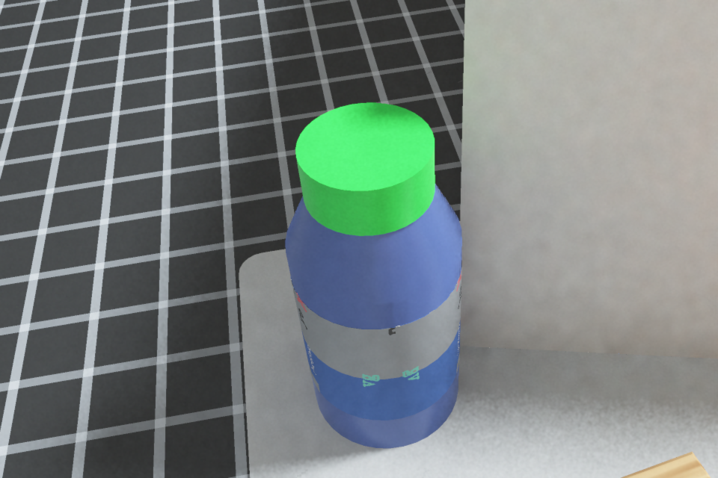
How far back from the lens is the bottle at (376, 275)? Estimated at 171 mm.
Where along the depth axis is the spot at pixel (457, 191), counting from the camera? Estimated at 293 mm.
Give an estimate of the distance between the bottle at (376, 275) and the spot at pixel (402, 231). approx 11 mm
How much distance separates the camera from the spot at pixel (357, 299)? Somewhere near 174 mm.
